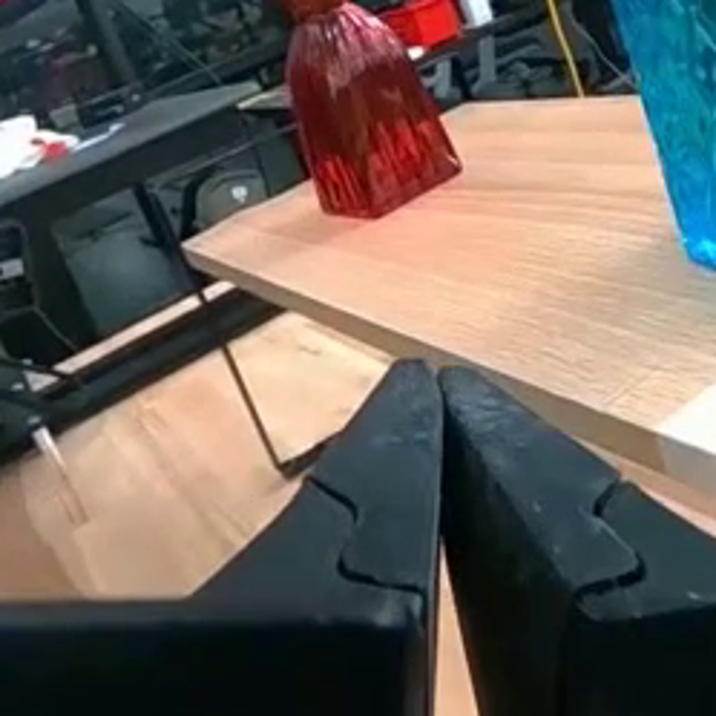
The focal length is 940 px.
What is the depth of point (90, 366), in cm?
80.5
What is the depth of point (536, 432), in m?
0.085
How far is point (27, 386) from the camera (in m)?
0.765
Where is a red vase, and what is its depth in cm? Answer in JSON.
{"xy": [372, 130], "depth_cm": 40.7}
